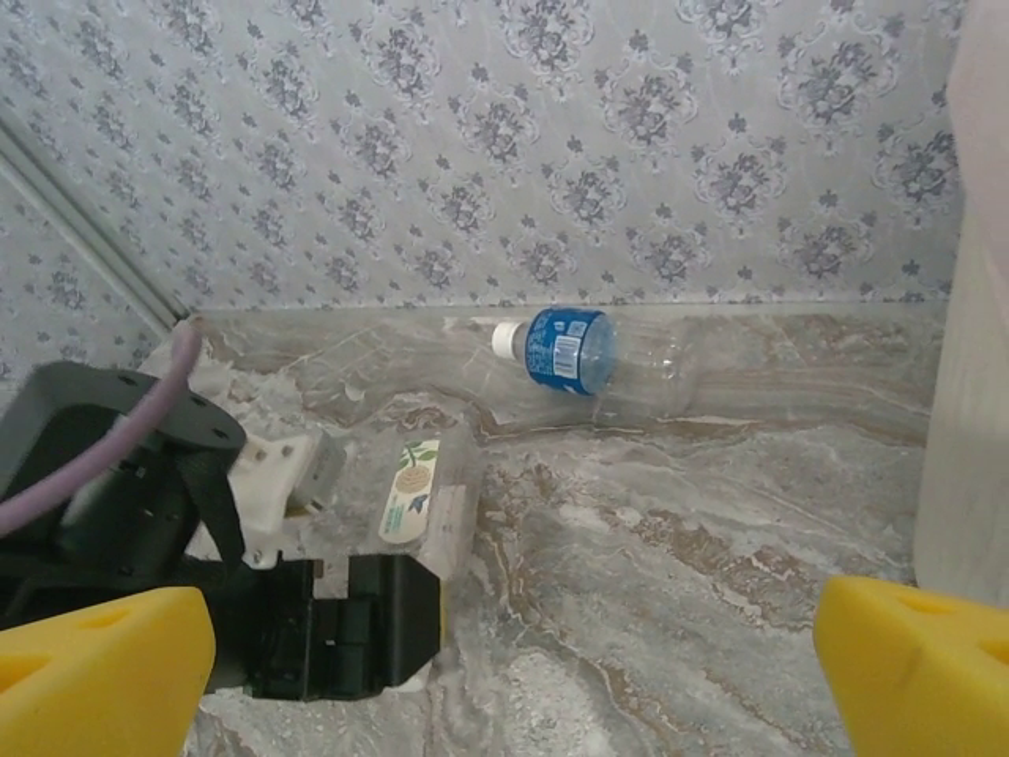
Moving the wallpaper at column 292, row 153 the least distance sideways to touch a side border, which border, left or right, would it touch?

left

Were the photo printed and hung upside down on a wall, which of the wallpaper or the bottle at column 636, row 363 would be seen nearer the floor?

the wallpaper

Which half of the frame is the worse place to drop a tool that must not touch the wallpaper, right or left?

left

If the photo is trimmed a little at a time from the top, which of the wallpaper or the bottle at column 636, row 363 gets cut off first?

the wallpaper

